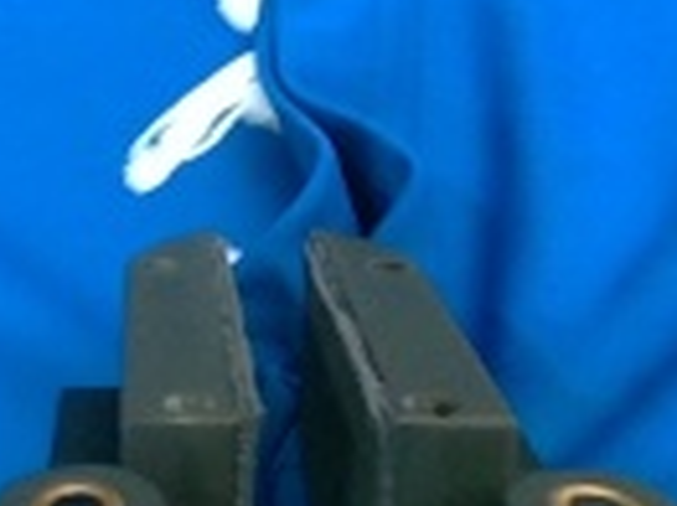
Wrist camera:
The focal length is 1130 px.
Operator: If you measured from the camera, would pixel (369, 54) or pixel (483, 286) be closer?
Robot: pixel (483, 286)
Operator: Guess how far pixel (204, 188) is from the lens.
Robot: 5.3 inches
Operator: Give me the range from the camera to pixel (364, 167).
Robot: 5.0 inches
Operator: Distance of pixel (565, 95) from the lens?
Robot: 5.5 inches
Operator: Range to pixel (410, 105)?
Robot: 5.6 inches
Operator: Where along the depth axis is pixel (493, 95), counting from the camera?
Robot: 5.8 inches
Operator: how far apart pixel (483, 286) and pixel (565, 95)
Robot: 1.4 inches
